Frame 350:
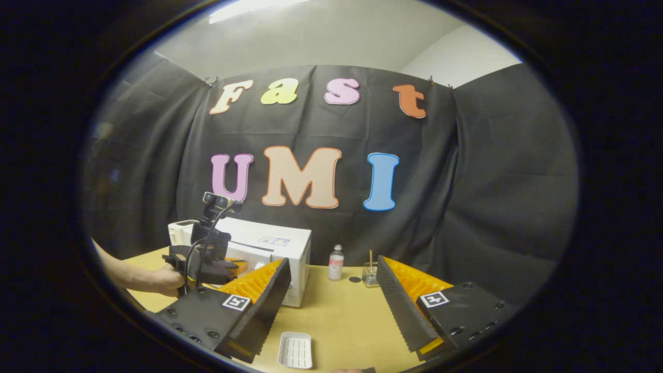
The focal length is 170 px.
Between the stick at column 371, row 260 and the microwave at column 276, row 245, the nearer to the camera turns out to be the microwave.
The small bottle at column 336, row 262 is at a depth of 63.0cm.
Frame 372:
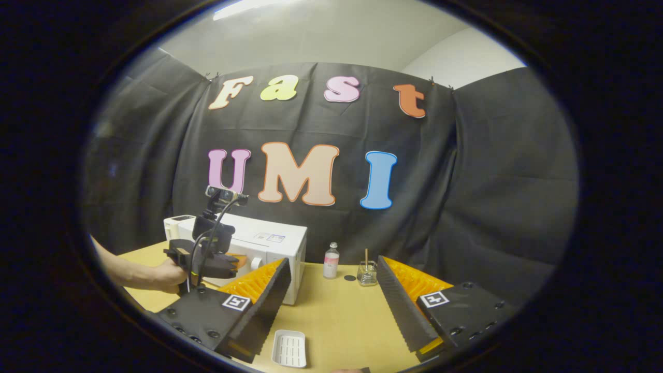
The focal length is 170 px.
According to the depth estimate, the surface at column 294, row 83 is 72.1cm from the camera.
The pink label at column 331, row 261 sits 63.2cm from the camera.
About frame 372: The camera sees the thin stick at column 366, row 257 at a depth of 66.0cm.
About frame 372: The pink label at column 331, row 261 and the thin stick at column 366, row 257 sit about 15.4cm from each other.
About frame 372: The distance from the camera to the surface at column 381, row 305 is 45.0cm.
